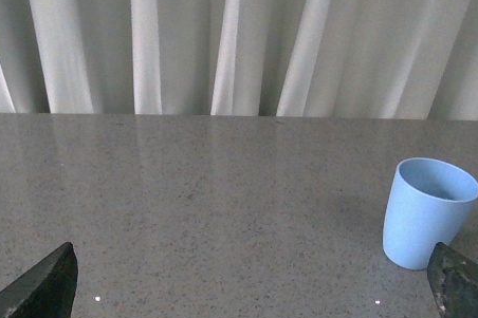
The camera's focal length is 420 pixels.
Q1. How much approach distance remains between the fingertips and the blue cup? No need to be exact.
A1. 25 centimetres.

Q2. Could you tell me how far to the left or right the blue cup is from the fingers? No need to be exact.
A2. Right 19 centimetres.

